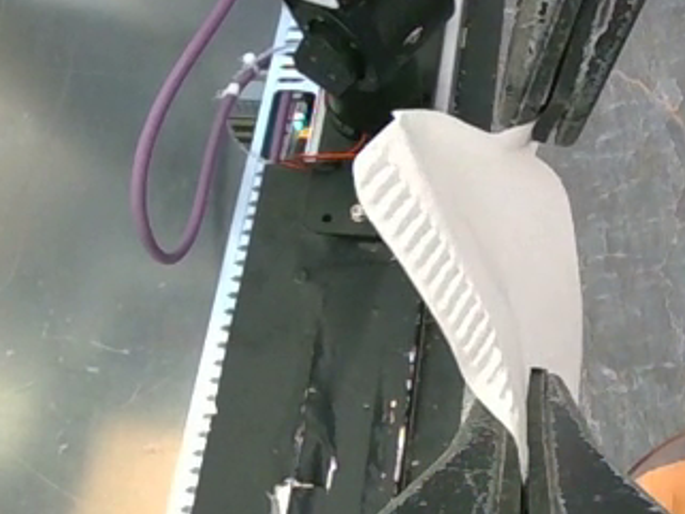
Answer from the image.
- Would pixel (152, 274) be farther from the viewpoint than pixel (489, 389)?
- Yep.
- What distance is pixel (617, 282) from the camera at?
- 55 centimetres.
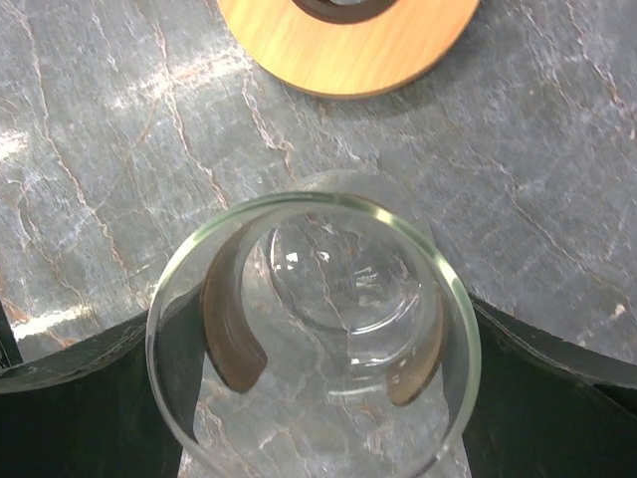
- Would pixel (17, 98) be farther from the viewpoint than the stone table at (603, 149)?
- Yep.
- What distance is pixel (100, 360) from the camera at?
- 8 centimetres.
